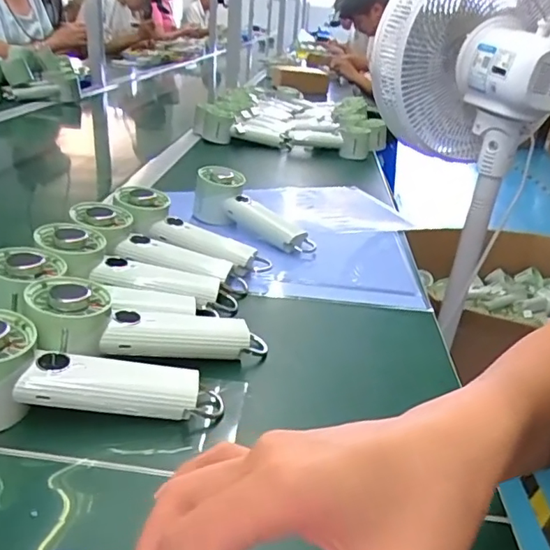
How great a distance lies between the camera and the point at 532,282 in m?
1.584

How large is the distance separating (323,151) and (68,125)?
29.31 inches

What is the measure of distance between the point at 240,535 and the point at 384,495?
0.163 feet

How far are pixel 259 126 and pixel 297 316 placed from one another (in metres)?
0.794

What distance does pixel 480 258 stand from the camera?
922mm

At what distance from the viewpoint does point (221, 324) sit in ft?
1.505

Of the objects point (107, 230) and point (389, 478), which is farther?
point (107, 230)

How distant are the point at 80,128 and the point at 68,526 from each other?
1412 millimetres

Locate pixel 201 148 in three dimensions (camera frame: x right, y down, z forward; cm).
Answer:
(-14.9, -25.6, 109.3)

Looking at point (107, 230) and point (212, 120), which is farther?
point (212, 120)

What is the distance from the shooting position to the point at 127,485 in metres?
0.343

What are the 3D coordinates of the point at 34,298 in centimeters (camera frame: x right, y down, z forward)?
(-18.0, 1.7, 40.5)

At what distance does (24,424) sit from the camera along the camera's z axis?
1.185 ft

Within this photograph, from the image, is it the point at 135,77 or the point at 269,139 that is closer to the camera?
the point at 269,139

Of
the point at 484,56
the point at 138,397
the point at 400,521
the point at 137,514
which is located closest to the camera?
the point at 400,521

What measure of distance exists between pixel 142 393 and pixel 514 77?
653mm

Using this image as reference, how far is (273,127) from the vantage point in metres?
1.271

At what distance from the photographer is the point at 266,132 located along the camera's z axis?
4.052 feet

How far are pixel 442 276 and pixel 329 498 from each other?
157.7 cm

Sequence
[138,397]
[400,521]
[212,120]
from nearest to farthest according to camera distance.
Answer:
[400,521] → [138,397] → [212,120]

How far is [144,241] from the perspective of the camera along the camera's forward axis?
0.564 m

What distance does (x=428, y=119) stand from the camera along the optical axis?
0.897 m

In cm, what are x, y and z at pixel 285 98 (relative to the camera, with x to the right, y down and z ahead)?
(3.2, -52.9, 161.8)
